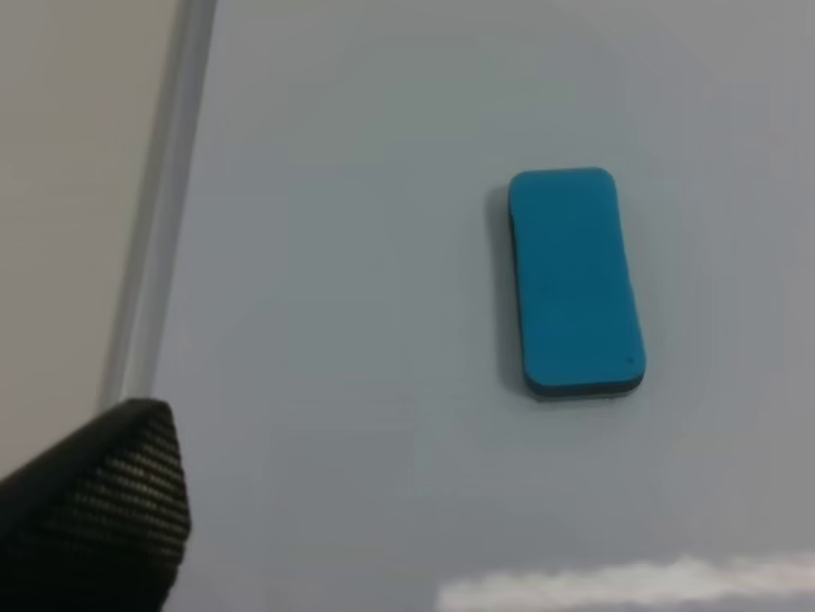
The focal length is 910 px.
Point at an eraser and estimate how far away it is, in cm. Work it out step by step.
Pixel: (572, 278)
Endpoints: (566, 169), (586, 395)
Apparent span = √((586 - 566)² + (395 - 169)²) = 227 px
Actual span ≈ 10.2 cm
Depth = focal length × actual span / apparent span = 910 × 10.2 / 227 = 40.9 cm
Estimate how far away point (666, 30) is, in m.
0.450
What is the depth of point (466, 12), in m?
0.467
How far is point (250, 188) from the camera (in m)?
0.437
